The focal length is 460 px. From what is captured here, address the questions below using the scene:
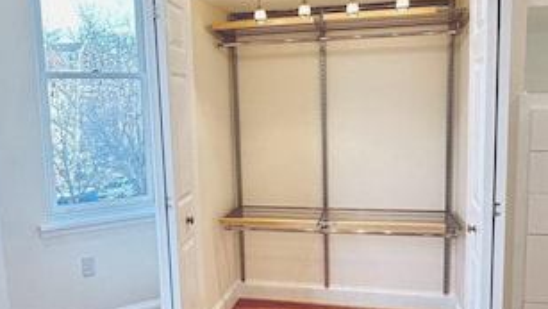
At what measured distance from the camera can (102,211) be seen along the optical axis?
9.18 ft

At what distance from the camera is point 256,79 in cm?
310

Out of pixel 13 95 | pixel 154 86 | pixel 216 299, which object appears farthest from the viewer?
pixel 216 299

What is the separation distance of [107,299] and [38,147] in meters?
1.02

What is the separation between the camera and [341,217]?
2962mm

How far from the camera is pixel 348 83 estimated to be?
9.76 feet

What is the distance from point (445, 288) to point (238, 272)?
4.64 ft

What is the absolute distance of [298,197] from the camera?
124 inches

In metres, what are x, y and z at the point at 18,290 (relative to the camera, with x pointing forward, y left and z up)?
(2.55, 1.44, -0.76)

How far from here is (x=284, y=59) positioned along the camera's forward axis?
3.04 meters

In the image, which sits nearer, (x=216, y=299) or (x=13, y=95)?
(x=13, y=95)

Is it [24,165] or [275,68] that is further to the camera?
[275,68]

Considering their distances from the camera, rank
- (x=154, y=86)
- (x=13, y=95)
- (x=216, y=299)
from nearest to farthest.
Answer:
(x=154, y=86) → (x=13, y=95) → (x=216, y=299)

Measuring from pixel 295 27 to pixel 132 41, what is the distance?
1.02 m

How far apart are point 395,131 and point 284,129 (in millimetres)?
727

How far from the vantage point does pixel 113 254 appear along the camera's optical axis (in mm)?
2794

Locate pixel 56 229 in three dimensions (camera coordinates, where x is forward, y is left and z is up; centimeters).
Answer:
(260, 125, -43)

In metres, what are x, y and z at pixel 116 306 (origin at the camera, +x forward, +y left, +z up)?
(2.85, 0.99, -0.96)

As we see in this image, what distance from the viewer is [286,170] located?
10.3 feet

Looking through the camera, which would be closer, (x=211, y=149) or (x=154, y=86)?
(x=154, y=86)

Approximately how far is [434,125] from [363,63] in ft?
1.96

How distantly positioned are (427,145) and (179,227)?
1701 mm

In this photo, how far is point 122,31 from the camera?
2762 millimetres
